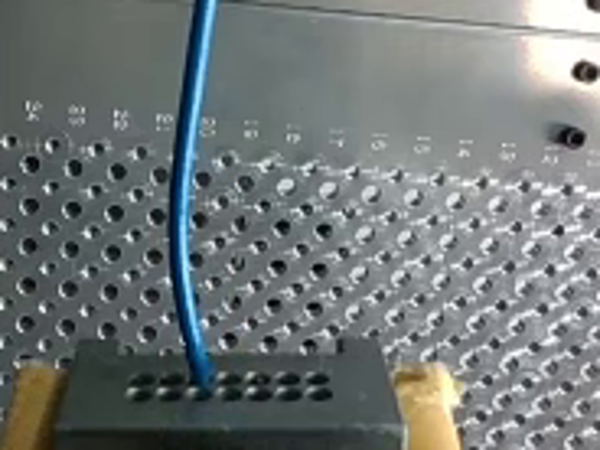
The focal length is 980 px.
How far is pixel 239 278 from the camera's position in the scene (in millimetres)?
476

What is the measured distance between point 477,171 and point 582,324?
9.7cm

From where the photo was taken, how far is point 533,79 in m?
0.461

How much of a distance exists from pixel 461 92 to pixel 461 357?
0.435 ft

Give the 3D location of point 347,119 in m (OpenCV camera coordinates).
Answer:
(0.022, -0.049, 0.459)

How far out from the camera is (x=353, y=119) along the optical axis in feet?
1.506

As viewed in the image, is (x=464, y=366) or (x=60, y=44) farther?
(x=464, y=366)

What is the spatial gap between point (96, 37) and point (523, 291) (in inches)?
9.41

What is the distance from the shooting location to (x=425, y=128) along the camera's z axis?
463 millimetres

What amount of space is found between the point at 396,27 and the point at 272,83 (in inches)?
2.37

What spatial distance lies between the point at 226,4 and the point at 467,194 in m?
0.144

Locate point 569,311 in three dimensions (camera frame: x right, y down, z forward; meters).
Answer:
(0.132, 0.043, 0.496)

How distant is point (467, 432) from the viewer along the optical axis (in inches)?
20.13

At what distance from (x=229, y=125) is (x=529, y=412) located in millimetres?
213

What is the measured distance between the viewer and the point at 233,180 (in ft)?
1.516

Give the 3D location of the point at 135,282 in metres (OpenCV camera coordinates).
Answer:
(-0.080, 0.028, 0.472)

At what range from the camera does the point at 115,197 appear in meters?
0.459

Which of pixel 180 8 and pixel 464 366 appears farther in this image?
pixel 464 366

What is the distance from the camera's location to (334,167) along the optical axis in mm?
465

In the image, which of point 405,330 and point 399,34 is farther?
point 405,330

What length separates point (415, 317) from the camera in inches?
19.29
